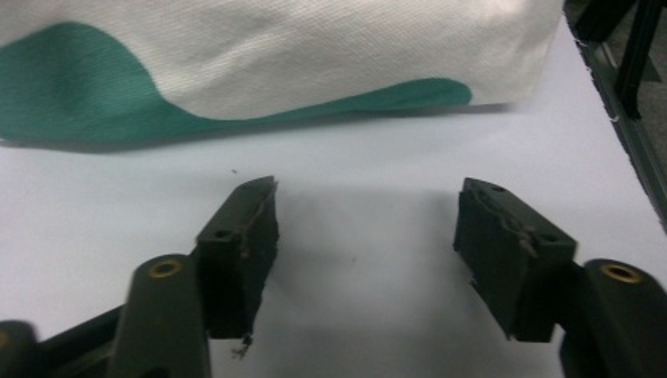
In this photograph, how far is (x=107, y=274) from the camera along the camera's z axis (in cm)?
10.3

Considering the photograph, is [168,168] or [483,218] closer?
[483,218]

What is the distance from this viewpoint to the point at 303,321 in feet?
0.320

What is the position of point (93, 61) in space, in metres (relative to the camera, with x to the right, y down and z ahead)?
(-0.069, -0.036, 0.098)

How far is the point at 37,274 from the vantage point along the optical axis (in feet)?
0.337

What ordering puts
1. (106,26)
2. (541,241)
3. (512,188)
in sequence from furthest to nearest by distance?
(512,188) > (106,26) > (541,241)

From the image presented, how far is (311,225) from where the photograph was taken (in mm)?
113

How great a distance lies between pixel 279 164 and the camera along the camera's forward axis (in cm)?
12.5

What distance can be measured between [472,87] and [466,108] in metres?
0.020

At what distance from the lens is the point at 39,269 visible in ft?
0.339

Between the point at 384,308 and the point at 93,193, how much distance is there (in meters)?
0.104

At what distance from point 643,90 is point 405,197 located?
52.05 inches

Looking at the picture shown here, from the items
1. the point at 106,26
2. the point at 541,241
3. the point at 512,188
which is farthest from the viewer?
the point at 512,188

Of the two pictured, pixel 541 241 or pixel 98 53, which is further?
pixel 98 53

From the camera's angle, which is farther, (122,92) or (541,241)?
(122,92)

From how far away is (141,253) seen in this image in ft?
0.353

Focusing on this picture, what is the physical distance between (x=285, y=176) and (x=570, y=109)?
11.9cm

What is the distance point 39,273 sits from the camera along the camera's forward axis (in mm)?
103

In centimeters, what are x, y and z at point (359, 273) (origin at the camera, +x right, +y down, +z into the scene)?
(0.8, 2.5, 10.5)

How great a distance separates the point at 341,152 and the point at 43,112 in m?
0.096

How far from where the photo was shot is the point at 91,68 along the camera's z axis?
0.326 ft

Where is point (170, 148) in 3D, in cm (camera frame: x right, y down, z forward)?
(-6.1, -1.5, 12.8)

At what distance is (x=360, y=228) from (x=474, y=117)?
2.67 inches
